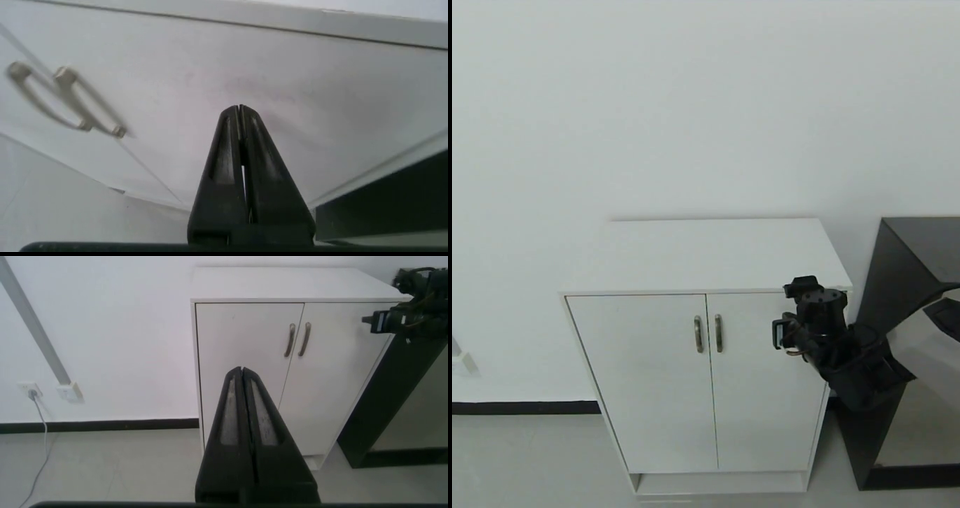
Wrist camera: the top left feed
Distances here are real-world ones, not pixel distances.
Question: How long would a straight line from point column 79, row 180 to point column 88, row 231 be? Reply in plain English.
Answer: Best guess: 201 mm.

Question: How far into the scene is point column 79, row 180, counting from the camera? Reply in plain English.
Answer: It's roughly 909 mm from the lens.

Question: Is point column 88, row 231 less than 390 mm from the camera?
Answer: No.

